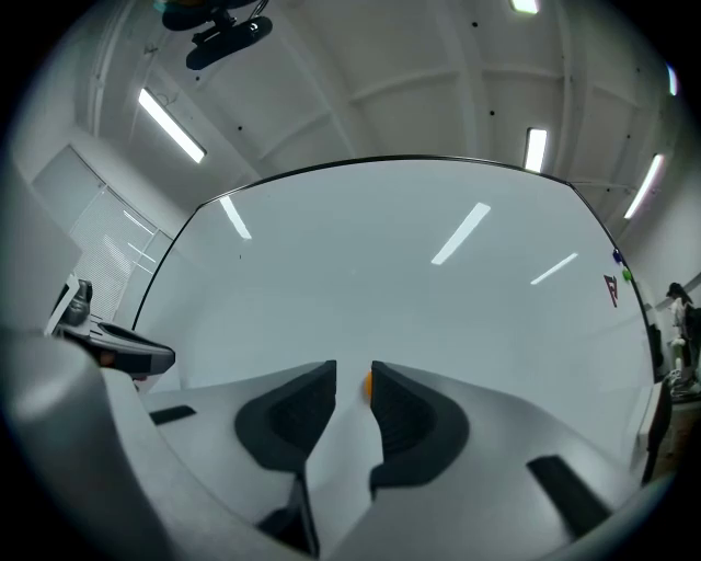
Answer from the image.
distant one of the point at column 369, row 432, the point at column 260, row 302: The point at column 260, row 302
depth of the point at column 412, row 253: 7.1 inches
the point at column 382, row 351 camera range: 5.3 inches
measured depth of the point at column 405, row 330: 5.5 inches
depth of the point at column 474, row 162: 10.9 inches
